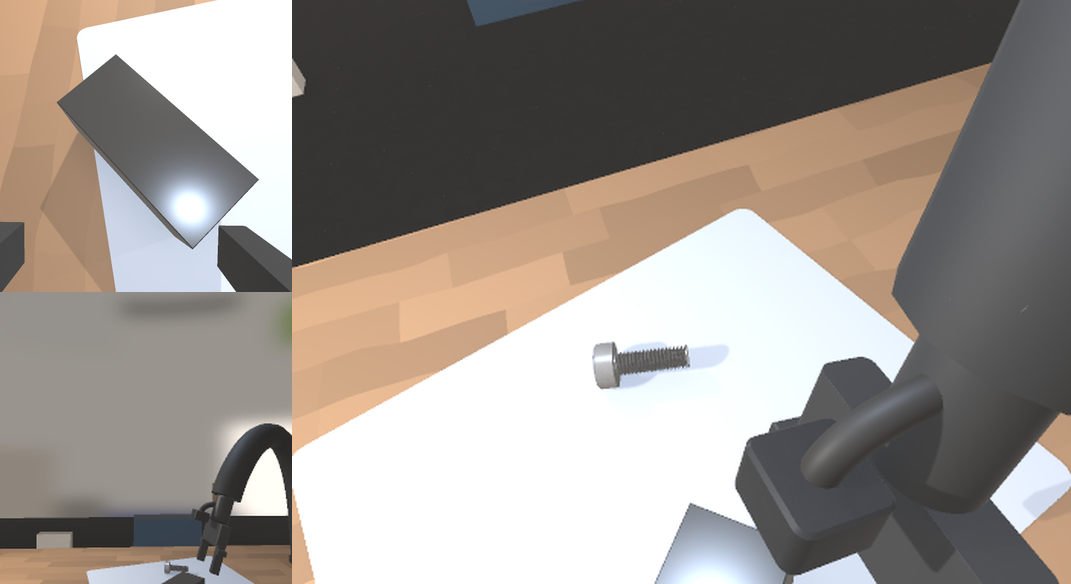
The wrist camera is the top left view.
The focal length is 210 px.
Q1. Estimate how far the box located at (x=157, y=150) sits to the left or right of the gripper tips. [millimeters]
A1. It comes to 27 millimeters to the right.

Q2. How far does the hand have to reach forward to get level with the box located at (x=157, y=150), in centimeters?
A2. 6.1 centimeters forward.

